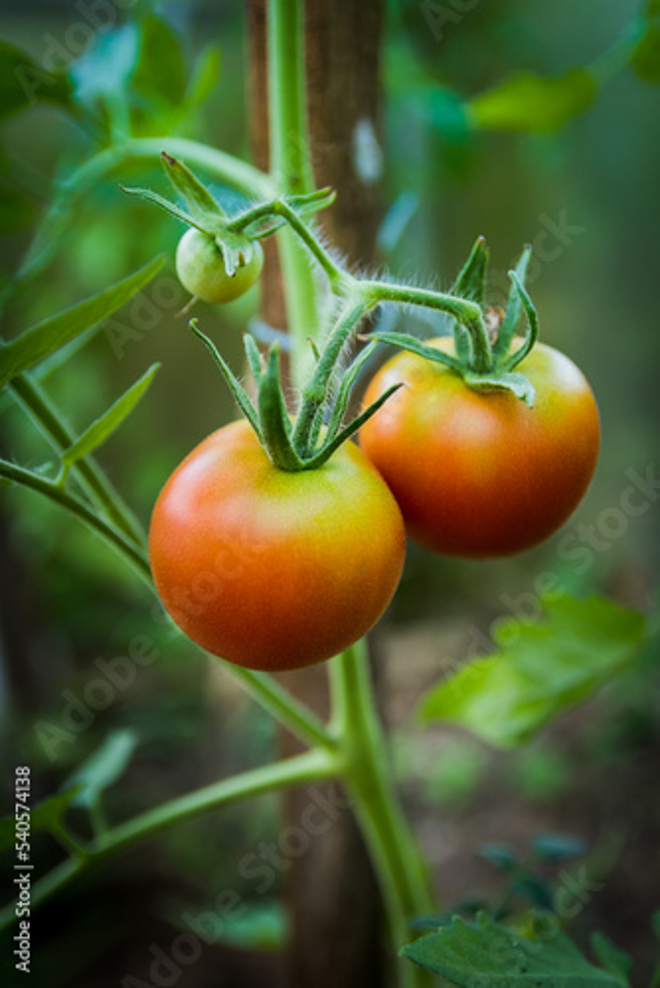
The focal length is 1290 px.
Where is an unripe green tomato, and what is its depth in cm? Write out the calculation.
Location: (212, 269)
Edge pixels: (176, 253), (251, 285)
Size in pixels = √((251 − 176)² + (285 − 253)²) = 82 px
Physical size ≈ 1.9 cm
Distance = focal length × physical size ÷ size in pixels = 1290 × 1.9 ÷ 82 = 29.9 cm
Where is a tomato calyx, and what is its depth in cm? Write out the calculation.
Location: (224, 226)
Edge pixels: (121, 188), (323, 208)
Size in pixels = √((323 − 121)² + (208 − 188)²) = 203 px
Physical size ≈ 4.6 cm
Distance = focal length × physical size ÷ size in pixels = 1290 × 4.6 ÷ 203 = 29.2 cm
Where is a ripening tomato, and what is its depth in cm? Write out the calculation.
Location: (273, 552)
Edge pixels: (151, 528), (400, 576)
Size in pixels = √((400 − 151)² + (576 − 528)²) = 254 px
Physical size ≈ 5.7 cm
Distance = focal length × physical size ÷ size in pixels = 1290 × 5.7 ÷ 254 = 28.9 cm
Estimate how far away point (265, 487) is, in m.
0.29
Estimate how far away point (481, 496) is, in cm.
31.6
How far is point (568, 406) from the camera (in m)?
0.32
